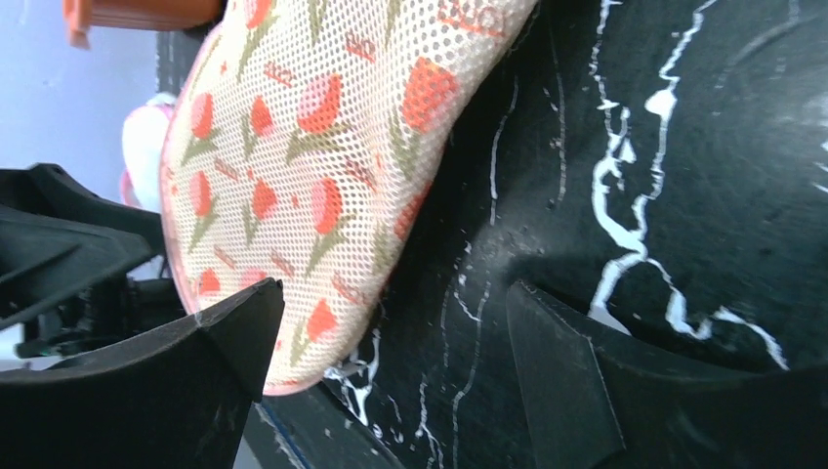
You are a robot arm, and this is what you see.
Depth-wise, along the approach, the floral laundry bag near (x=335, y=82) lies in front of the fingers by 7.1 centimeters.
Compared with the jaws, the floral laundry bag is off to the left.
